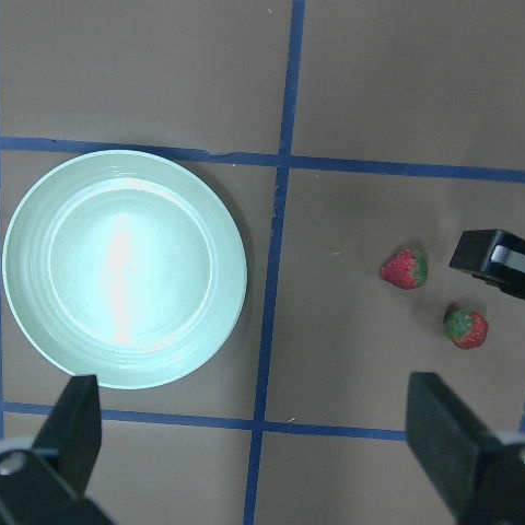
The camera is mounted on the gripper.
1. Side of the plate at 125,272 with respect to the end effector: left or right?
That's left.
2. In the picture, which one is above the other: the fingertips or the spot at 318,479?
In the picture, the fingertips are above the spot at 318,479.
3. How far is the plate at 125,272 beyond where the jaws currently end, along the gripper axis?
Something like 27.2 centimeters.
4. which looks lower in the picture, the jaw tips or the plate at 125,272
In the picture, the jaw tips appear lower than the plate at 125,272.
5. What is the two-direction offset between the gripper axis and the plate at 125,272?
Move 9.4 centimeters left and 2.8 centimeters down.
